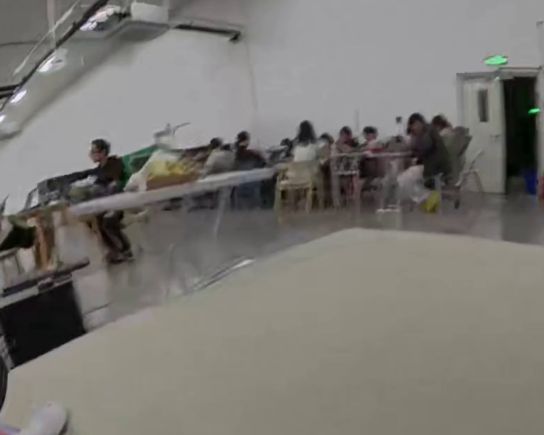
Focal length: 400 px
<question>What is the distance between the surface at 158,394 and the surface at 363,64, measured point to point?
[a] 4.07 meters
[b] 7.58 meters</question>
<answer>[b] 7.58 meters</answer>
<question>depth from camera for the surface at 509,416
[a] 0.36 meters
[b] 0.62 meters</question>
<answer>[a] 0.36 meters</answer>
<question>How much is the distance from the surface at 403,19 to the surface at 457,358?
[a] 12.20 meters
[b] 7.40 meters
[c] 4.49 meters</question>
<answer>[b] 7.40 meters</answer>
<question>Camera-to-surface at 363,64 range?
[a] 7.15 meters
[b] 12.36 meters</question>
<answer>[a] 7.15 meters</answer>
